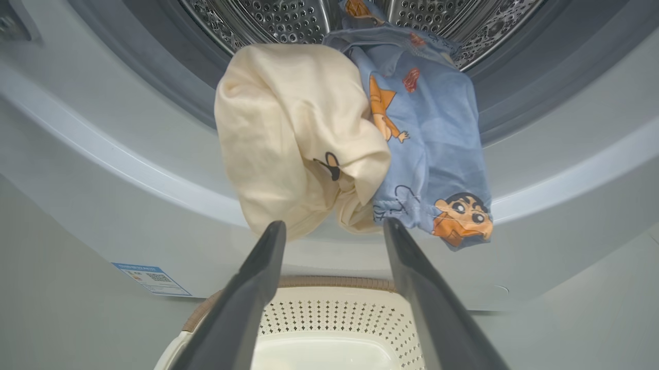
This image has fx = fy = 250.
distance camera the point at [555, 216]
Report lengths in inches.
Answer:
6.6
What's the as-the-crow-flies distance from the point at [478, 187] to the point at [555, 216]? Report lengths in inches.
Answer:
3.9
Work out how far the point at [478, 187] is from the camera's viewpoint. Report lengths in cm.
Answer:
11.7
